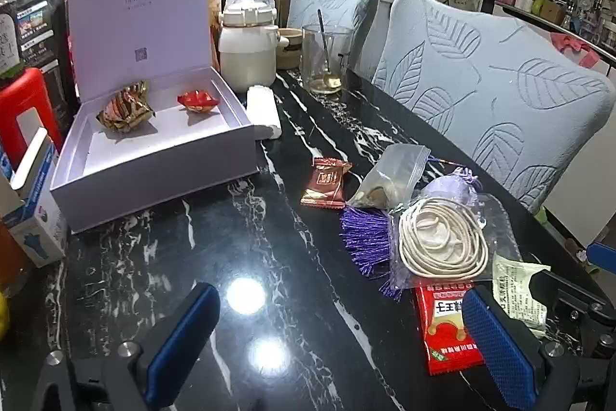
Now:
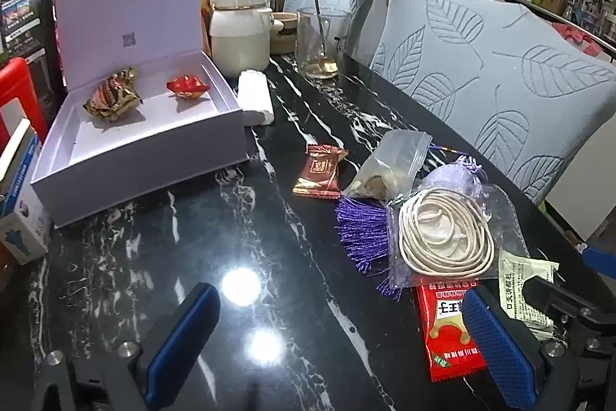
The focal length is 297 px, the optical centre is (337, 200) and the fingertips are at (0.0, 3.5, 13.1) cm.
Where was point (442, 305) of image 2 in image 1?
[439, 305]
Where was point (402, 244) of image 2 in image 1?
[402, 249]
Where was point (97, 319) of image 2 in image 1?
[116, 319]
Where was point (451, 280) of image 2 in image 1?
[447, 282]
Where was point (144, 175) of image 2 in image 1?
[158, 185]
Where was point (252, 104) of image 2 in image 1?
[261, 118]
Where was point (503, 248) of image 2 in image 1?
[497, 253]
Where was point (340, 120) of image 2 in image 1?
[343, 134]
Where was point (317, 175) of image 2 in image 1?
[324, 186]
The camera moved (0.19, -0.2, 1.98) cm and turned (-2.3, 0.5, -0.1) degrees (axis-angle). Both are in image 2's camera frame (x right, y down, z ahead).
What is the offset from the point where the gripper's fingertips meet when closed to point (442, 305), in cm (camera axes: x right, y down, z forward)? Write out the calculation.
Match in image 1: (439, 305)
Lens distortion: large, but it mostly cancels out here
With the camera's turn undone = (439, 305) rotated by (2.3, -0.5, 0.1) degrees = (435, 292)
Parallax in y = 292 - 305 = -13 px
Pixels from centre = 292 - 200 = 92 px
Depth = (focal length * move down - pixels from centre * move ahead) / parallax = (297 * (-0.2) - 92 * 1.98) / (-13) = (-59.4 - 182.16) / (-13) = -241.56 / (-13) = 18.6 cm
Right of the camera ≈ 7.2 cm
Down from the camera ≈ 7.2 cm
From the fingertips = (right, down, depth) - fingertips = (7.2, 7.2, 18.6) - (0.0, 3.5, 13.1) = (7.2, 3.7, 5.5) cm
Between the fingers? no
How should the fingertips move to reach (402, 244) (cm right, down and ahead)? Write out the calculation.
Match in image 1: (402, 249)
Lens distortion: small
With the camera's turn undone = (402, 249) rotated by (2.3, -0.5, 0.1) degrees = (399, 237)
Parallax in y = 237 - 244 = -7 px, too small to triangulate
Depth by eye ≈ 20.2 cm
Right of the camera = (x - centre x) * depth / focal length = (402 - 337) * 20.2 / 297 = 4.4 cm
Down from the camera = (y - centre y) * depth / focal length = (244 - 200) * 20.2 / 297 = 3.0 cm
From the fingertips = (right, down, depth) - fingertips = (4.4, 3.0, 20.2) - (0.0, 3.5, 13.1) = (4.4, -0.5, 7.1) cm
Between the fingers? no
